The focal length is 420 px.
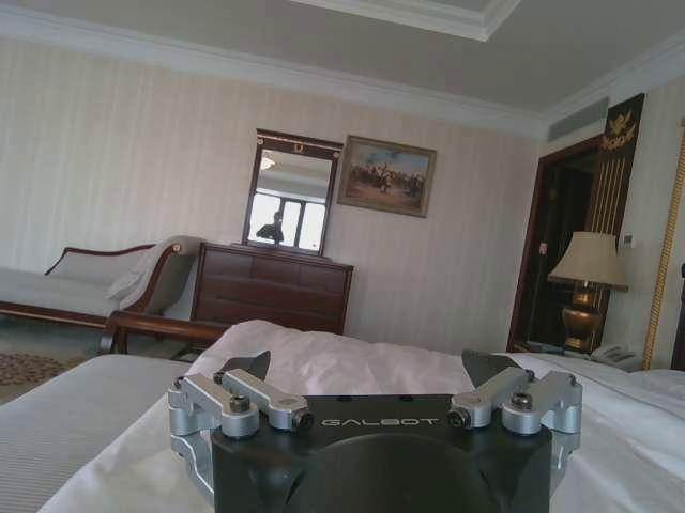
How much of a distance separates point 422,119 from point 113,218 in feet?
9.15

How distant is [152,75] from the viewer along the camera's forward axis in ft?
11.54

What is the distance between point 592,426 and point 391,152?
298.2cm

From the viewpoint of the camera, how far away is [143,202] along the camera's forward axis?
355.0cm

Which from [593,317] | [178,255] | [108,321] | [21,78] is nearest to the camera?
[108,321]

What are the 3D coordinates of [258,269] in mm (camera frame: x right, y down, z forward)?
(-646, 55, 3175)

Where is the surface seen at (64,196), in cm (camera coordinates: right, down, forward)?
(-233.0, -55.5, 348.5)

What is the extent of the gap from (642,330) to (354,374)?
2.04 metres

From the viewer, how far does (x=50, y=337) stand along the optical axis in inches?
119.71

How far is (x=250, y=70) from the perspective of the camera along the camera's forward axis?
358.9cm

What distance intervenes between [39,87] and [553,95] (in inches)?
166.23

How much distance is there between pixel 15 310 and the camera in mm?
2802

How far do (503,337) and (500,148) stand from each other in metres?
1.73

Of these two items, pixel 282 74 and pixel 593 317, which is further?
pixel 282 74

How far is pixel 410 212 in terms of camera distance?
12.319ft

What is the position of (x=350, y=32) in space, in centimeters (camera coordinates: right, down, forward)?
(4.2, -161.7, 294.3)

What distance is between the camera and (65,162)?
3.48 metres

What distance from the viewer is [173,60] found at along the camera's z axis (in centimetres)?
352.6

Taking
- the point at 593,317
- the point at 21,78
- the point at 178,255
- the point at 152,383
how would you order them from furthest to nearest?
the point at 21,78, the point at 178,255, the point at 593,317, the point at 152,383

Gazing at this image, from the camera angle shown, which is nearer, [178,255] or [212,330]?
[212,330]

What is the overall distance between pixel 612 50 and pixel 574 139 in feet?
2.49

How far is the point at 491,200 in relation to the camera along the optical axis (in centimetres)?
382.7

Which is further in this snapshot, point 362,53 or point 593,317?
point 362,53
